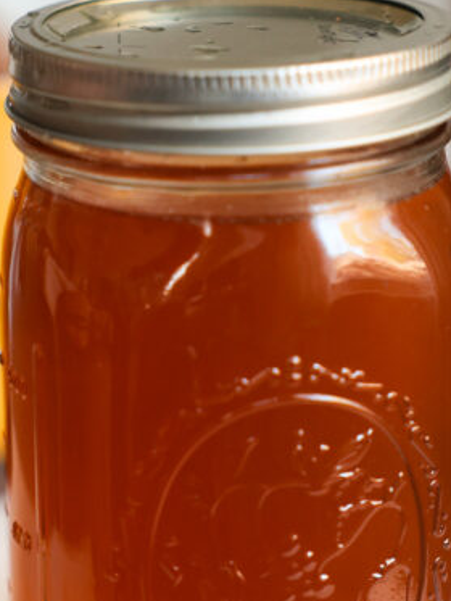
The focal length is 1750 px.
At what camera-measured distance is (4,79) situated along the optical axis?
2.63 feet

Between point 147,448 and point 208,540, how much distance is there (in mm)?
32

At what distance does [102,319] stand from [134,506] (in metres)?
0.06

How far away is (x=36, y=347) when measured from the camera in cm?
51

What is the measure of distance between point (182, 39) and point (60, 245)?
0.23 ft

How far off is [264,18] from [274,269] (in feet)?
0.34

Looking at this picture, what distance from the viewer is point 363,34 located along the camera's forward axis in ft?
1.69

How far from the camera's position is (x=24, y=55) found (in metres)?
0.49

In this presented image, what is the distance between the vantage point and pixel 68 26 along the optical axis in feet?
1.72

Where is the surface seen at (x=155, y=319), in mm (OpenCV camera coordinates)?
(-19, 5, 484)

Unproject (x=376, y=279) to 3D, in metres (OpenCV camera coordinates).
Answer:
(0.04, -0.01, 0.49)

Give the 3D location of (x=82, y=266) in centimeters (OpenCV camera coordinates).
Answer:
(-4, -1, 49)

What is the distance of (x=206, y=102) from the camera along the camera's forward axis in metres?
0.46

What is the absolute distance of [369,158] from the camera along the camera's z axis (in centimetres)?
49

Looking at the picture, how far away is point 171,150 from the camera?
1.52 ft

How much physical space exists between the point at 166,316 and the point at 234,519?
6 centimetres

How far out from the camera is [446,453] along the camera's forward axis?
1.74 feet
